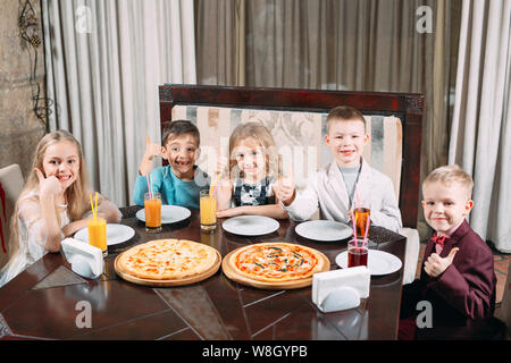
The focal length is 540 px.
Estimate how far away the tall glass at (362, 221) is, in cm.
181.2
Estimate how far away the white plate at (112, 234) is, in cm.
190.9
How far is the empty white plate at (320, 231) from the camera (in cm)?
196.5
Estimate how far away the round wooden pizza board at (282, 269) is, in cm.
150.8
